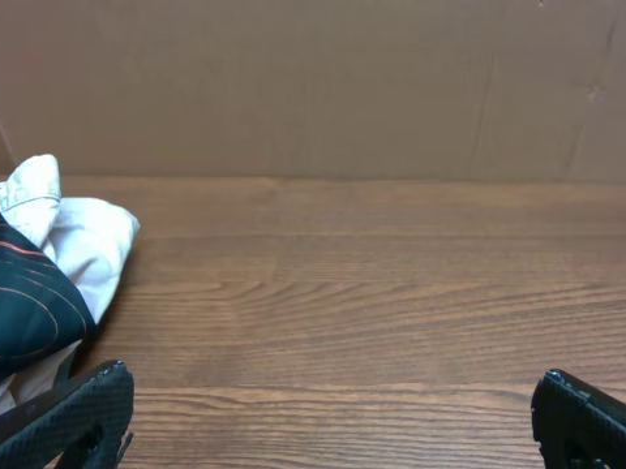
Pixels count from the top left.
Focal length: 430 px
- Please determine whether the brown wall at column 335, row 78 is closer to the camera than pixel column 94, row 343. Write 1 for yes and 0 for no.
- 0
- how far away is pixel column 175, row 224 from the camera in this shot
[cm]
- Around 50.3cm.
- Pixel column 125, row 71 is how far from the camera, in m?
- 0.560m, roughly.
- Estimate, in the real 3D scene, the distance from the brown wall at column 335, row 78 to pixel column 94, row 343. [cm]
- ~41.2cm
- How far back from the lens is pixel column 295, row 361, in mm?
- Approximately 318mm.
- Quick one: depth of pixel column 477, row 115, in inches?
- Somewhere near 22.4in.
